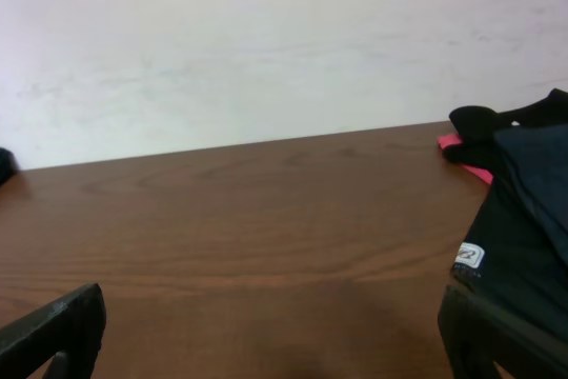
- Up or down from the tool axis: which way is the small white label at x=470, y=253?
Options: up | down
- down
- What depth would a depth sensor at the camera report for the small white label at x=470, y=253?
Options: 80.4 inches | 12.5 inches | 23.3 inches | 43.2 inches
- 12.5 inches
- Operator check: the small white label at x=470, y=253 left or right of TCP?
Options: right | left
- right
